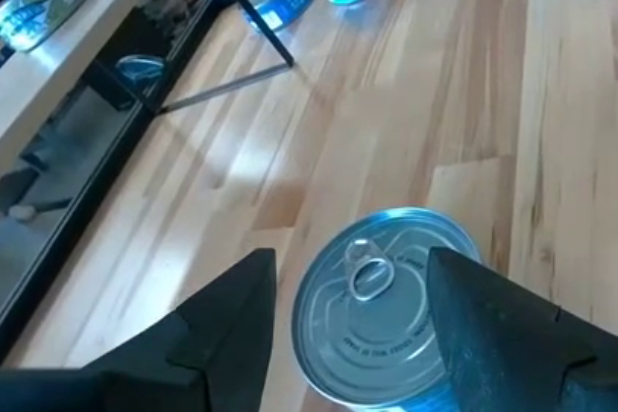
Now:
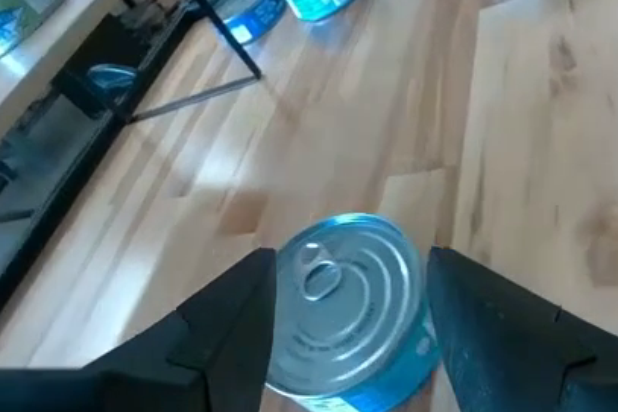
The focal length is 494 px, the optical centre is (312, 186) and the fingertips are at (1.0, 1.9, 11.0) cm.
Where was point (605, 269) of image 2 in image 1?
out of view
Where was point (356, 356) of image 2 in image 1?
[415, 362]
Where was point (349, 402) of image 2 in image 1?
[409, 411]
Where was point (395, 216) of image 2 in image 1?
[448, 210]
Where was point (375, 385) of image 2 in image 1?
[438, 394]
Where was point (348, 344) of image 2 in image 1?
[406, 348]
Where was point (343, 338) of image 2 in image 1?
[401, 342]
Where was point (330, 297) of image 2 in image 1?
[382, 297]
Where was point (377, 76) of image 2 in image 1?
[418, 60]
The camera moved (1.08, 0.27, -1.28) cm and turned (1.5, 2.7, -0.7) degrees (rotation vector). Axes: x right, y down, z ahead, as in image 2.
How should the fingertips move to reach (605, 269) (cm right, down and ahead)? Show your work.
Match in image 1: out of view, so can't triangulate
Depth ~ 18.8 cm
Right of the camera ~ 11.3 cm
Down from the camera ~ 3.2 cm
From the fingertips = (right, down, depth) - fingertips = (11.3, 3.2, 18.8) - (1.0, 1.9, 11.0) = (10.3, 1.3, 7.8) cm
Would closing now pinch that exact spot? no
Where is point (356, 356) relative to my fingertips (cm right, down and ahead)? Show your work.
Match in image 1: (415, 362)
Lens distortion: small
Without the rotation = (415, 362) rotated by (-1.5, -2.7, 0.7) degrees = (390, 376)
Parallax in x = 390 - 356 = 34 px
Pixels from centre = 390 - 312 = 78 px
Depth = (focal length * move right - pixels from centre * move ahead) / parallax = (494 * 1.08 - 78 * (-1.28)) / 34 = (533.52 - (-99.84)) / 34 = 633.36 / 34 = 18.6 cm
Right of the camera = (x - centre x) * depth / focal length = (356 - 312) * 18.6 / 494 = 1.7 cm
Down from the camera = (y - centre y) * depth / focal length = (356 - 186) * 18.6 / 494 = 6.4 cm
From the fingertips = (right, down, depth) - fingertips = (1.7, 6.4, 18.6) - (1.0, 1.9, 11.0) = (0.7, 4.5, 7.6) cm
Would closing now pinch that exact spot? no
